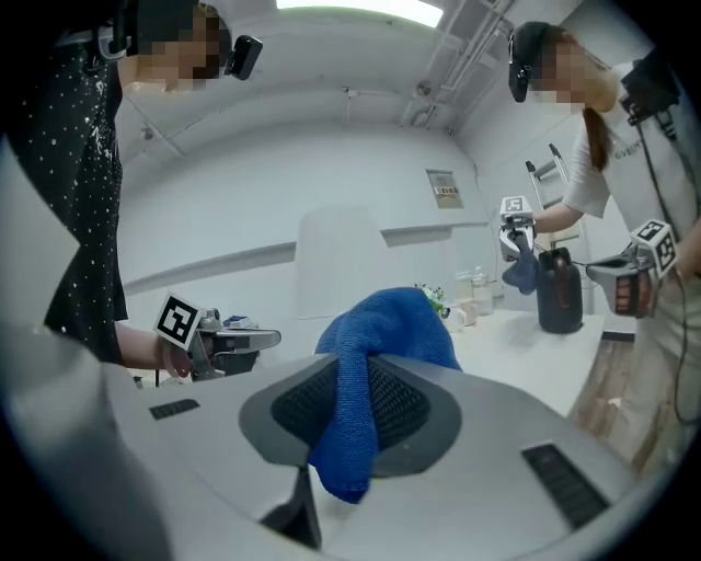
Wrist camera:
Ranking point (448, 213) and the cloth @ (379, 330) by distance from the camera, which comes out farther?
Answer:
point (448, 213)
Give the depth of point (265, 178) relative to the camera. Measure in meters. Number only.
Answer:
1.546
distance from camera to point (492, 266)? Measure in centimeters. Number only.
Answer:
183.0
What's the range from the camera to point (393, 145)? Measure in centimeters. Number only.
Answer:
175.5
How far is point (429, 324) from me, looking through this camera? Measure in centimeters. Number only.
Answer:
10.7
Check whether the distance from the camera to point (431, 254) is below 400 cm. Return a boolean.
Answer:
true
